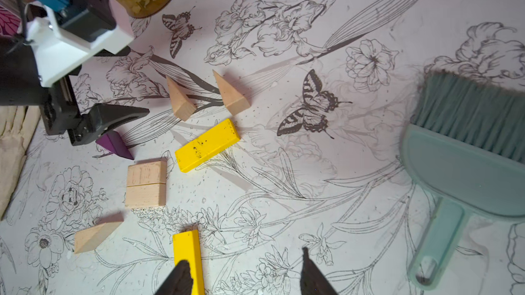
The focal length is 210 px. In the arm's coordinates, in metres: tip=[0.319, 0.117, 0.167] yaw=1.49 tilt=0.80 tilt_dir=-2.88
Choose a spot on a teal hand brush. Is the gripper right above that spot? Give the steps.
Teal hand brush: pixel (476, 150)
Going straight down, the gripper lands at: (292, 240)
Offset right in the image ~ 0.175 m
Offset up in the image ~ 0.080 m
Image right, in the arm's axes = (cos(yaw), sin(yaw)) = (cos(1.49), sin(1.49)) = (0.081, 0.997)
Image up, in the arm's axes = (-sin(yaw), cos(yaw)) = (-0.997, 0.081)
Move = offset right * image right + offset up * image up = 0.175 * (0.081, 0.997) + 0.080 * (-0.997, 0.081) = (-0.066, 0.181) m
Target = tip + move = (0.319, 0.117) + (-0.066, 0.181) = (0.253, 0.298) m
Distance to move = sqrt((-0.066)**2 + 0.181**2) = 0.193 m
Lined up (within 0.02 m)? 0.193 >= 0.02, so no
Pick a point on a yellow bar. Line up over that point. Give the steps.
Yellow bar: pixel (221, 136)
Going straight down, the gripper lands at: (292, 240)
Offset right in the image ~ -0.084 m
Offset up in the image ~ 0.118 m
Image right, in the arm's axes = (cos(yaw), sin(yaw)) = (cos(1.49), sin(1.49)) = (0.081, 0.997)
Image up, in the arm's axes = (-sin(yaw), cos(yaw)) = (-0.997, 0.081)
Move = offset right * image right + offset up * image up = -0.084 * (0.081, 0.997) + 0.118 * (-0.997, 0.081) = (-0.124, -0.074) m
Target = tip + move = (0.319, 0.117) + (-0.124, -0.074) = (0.195, 0.043) m
Distance to move = sqrt((-0.124)**2 + (-0.074)**2) = 0.144 m
Lined up to begin with (within 0.02 m)? 0.144 >= 0.02, so no
